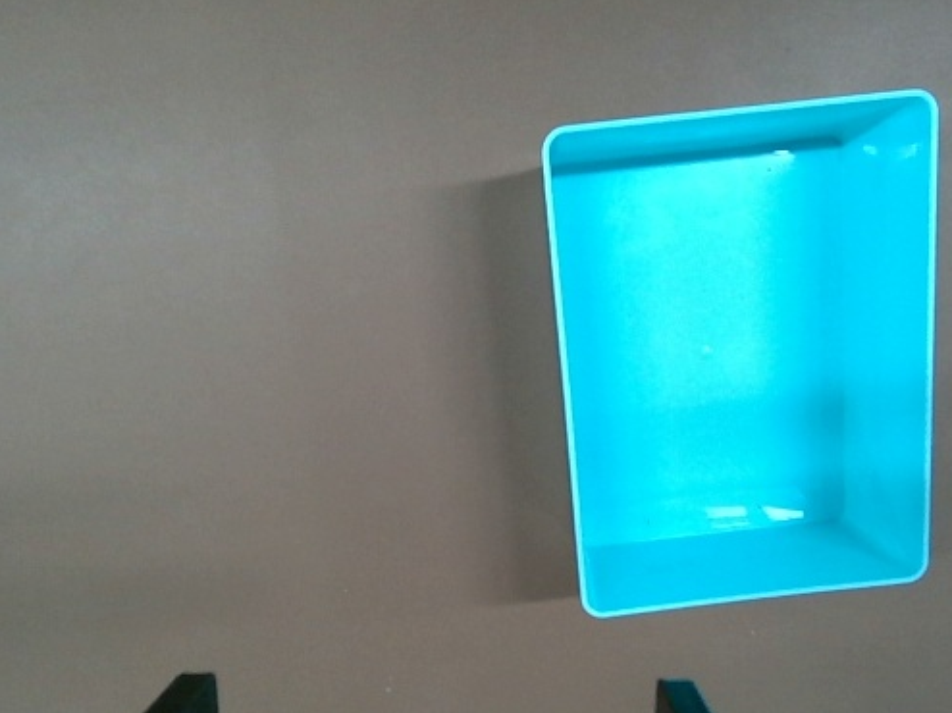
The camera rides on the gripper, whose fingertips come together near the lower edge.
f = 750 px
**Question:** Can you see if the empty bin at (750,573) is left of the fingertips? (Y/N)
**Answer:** N

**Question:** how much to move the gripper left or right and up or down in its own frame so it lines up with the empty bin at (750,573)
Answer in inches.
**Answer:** Move 7.9 in to the right and 3.6 in down.

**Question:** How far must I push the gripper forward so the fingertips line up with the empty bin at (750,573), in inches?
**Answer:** 14.4 in along the approach axis.

